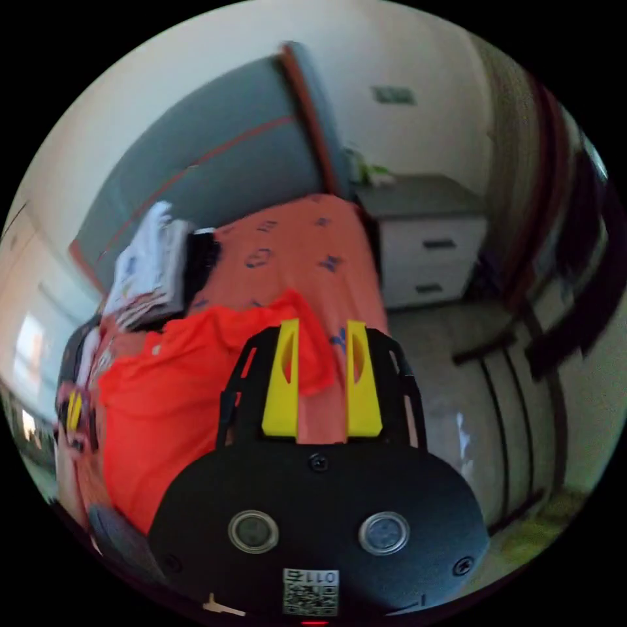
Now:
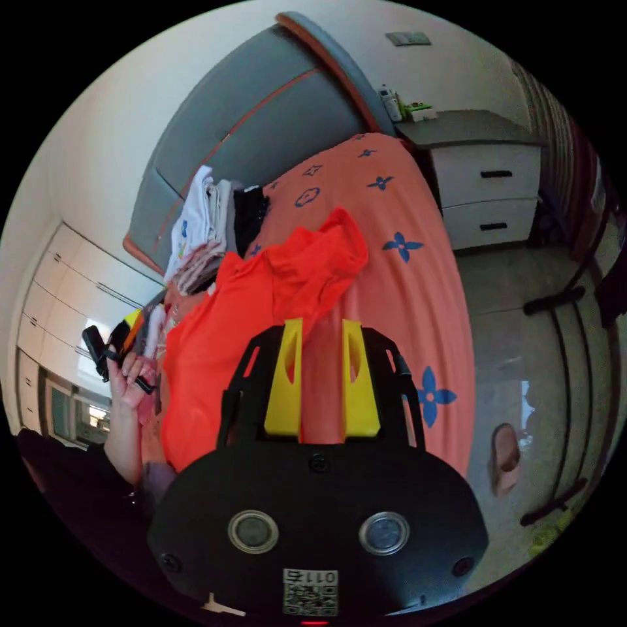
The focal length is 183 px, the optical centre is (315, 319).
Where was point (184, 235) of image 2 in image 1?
[130, 272]
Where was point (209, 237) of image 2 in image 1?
[156, 285]
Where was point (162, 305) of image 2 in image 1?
[97, 329]
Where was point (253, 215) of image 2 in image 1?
[203, 262]
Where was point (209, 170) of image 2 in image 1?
[167, 207]
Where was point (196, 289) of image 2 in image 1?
[137, 327]
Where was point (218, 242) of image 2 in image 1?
[164, 292]
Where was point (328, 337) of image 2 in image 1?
hidden
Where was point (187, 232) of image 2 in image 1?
[133, 270]
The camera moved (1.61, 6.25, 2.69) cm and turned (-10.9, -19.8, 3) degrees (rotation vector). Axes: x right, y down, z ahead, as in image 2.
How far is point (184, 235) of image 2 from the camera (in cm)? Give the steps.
In image 1: (130, 272)
Lens distortion: too large to triangulate
Depth by eye ~ 40.2 cm
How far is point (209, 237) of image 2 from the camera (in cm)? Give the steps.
In image 1: (156, 285)
Lens distortion: too large to triangulate
Depth by eye ~ 35.8 cm
